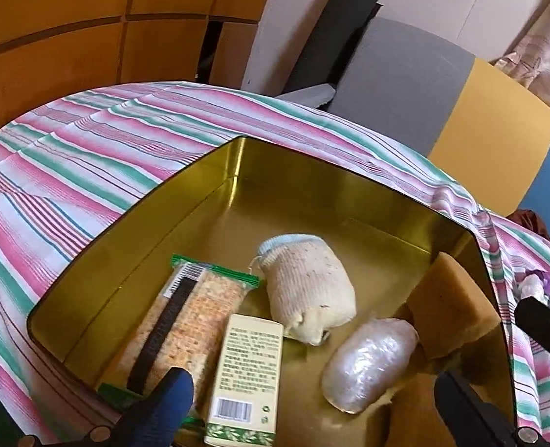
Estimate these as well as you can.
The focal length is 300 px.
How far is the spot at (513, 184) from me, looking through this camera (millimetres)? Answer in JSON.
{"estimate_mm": 789}
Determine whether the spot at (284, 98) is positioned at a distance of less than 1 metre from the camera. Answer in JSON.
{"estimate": true}
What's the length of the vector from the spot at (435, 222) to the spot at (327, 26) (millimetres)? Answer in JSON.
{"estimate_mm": 999}
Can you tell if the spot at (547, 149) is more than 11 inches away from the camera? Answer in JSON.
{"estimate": true}
